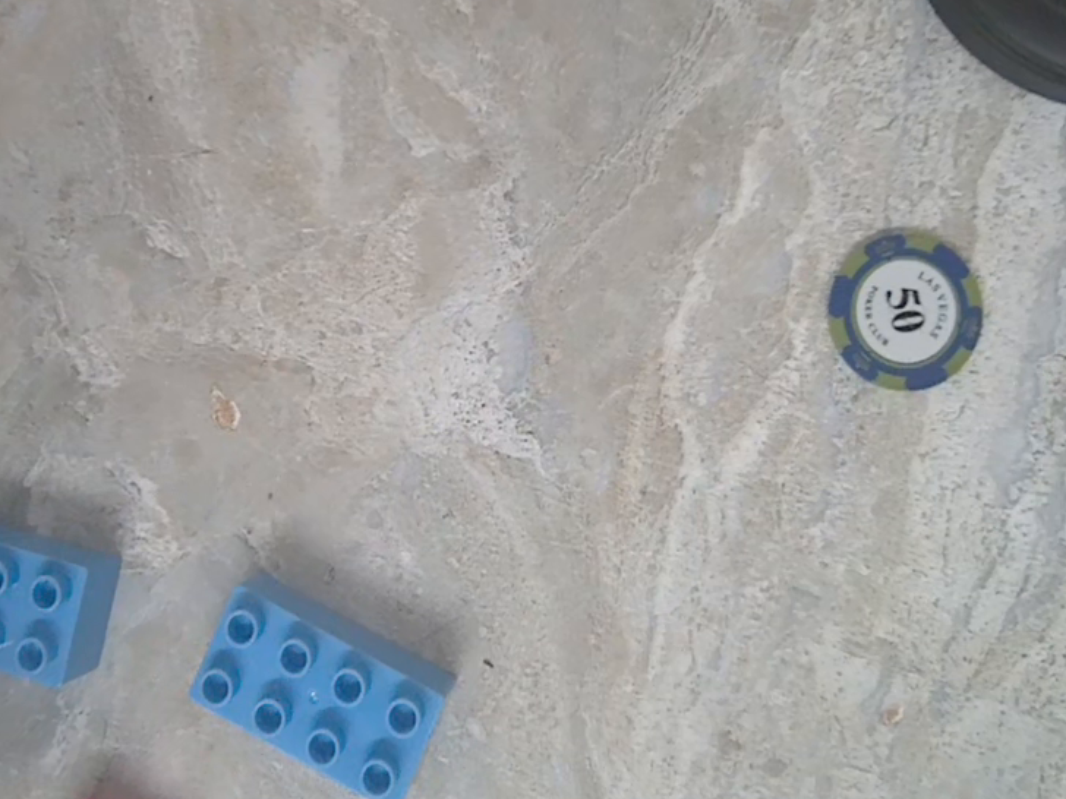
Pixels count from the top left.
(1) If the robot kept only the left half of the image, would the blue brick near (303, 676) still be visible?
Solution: yes
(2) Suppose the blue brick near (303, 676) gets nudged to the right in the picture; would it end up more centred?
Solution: yes
